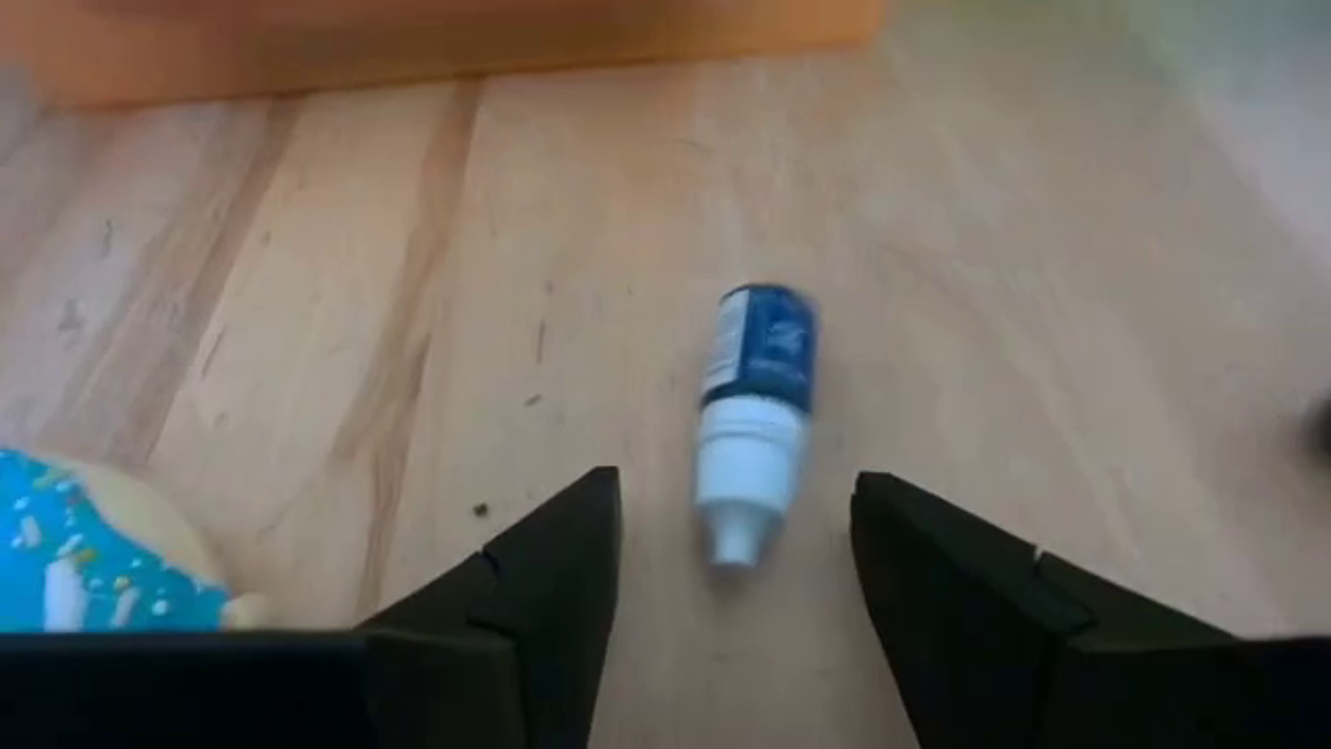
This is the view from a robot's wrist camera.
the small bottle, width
1.7 cm
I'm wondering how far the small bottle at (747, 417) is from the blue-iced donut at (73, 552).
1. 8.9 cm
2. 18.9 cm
1. 8.9 cm
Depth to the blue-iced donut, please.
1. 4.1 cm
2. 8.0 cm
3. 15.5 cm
2. 8.0 cm
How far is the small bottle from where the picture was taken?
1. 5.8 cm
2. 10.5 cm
2. 10.5 cm
